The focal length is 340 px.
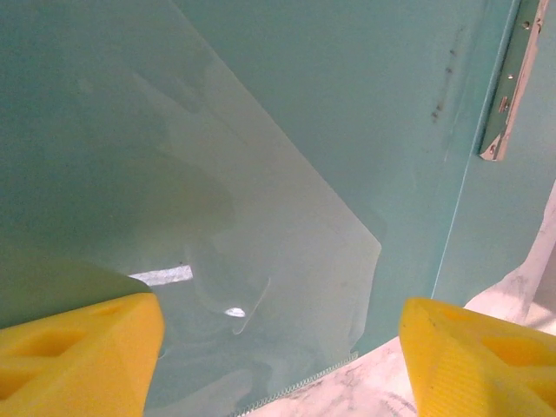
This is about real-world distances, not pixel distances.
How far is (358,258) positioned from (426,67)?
8.1cm

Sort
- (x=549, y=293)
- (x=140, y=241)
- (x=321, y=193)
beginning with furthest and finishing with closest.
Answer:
(x=549, y=293)
(x=321, y=193)
(x=140, y=241)

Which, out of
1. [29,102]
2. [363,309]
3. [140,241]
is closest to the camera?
[29,102]

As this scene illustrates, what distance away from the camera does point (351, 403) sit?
187mm

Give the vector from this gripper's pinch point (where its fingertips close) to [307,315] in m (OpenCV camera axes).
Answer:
(0.011, 0.013, 0.037)

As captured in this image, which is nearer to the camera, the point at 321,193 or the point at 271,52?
the point at 271,52

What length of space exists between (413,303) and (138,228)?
0.07 metres

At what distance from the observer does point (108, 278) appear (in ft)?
0.27

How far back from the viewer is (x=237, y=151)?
91 millimetres

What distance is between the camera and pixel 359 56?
0.355 ft

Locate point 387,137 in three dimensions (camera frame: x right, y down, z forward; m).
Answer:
(0.042, -0.027, 0.131)

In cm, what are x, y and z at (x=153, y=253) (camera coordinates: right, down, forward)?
(-3.1, 1.2, 8.6)

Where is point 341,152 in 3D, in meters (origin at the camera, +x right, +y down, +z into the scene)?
(0.022, -0.019, 0.117)

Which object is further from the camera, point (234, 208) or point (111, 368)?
point (234, 208)

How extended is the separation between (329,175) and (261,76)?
42mm

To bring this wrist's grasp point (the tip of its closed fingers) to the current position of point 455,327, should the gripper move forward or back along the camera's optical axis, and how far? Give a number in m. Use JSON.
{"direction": "back", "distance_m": 0.023}

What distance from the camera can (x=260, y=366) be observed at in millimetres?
126

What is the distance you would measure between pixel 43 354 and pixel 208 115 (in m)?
0.06

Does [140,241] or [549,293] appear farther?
[549,293]

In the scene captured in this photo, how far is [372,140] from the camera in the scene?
125 mm

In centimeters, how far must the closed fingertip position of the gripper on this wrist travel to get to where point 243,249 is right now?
2.1

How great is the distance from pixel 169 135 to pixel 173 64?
0.02m

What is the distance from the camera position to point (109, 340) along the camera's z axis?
2.71 inches

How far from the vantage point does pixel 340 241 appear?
131mm

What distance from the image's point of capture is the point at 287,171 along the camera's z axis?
0.338 ft

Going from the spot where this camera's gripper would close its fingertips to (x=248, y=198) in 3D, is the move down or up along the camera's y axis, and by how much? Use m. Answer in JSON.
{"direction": "up", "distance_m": 0.032}

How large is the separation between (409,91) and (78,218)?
0.12m
